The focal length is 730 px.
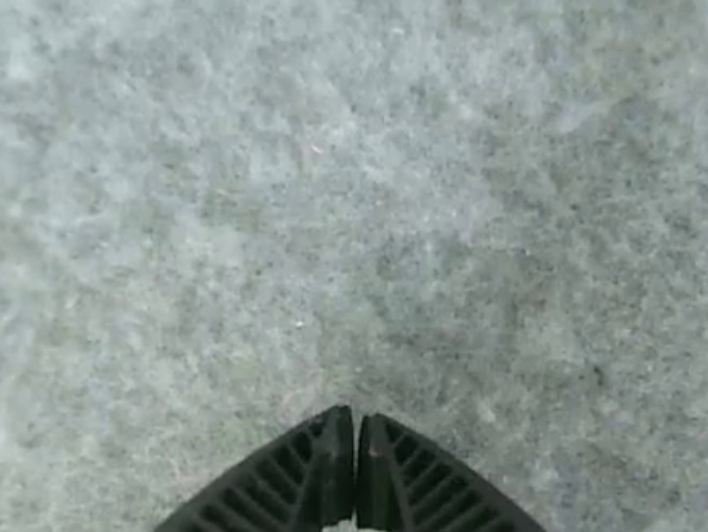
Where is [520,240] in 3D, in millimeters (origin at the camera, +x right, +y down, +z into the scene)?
(33, -5, 141)

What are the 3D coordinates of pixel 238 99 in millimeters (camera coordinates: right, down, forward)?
(-21, -30, 139)

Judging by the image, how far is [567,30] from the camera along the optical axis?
0.143m

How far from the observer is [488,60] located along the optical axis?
0.142 metres

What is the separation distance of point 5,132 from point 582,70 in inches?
4.22

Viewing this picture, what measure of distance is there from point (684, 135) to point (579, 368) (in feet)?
0.168

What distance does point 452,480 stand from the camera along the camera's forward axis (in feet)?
0.342

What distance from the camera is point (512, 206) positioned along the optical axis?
0.464 ft

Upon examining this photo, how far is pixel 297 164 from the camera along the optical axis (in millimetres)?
140

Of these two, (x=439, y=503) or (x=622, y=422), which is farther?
(x=622, y=422)

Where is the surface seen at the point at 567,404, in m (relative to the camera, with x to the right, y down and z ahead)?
(0.042, 0.027, 0.141)

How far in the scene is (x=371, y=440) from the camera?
11.6 cm

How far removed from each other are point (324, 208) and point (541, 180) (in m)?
0.043

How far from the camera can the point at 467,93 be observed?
0.141 metres

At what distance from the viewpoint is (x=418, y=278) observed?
0.140 metres

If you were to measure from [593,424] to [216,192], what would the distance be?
0.282 ft

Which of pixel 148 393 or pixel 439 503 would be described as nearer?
pixel 439 503

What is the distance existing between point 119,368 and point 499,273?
74mm

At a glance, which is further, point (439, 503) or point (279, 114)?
point (279, 114)

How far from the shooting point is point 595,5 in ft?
0.470
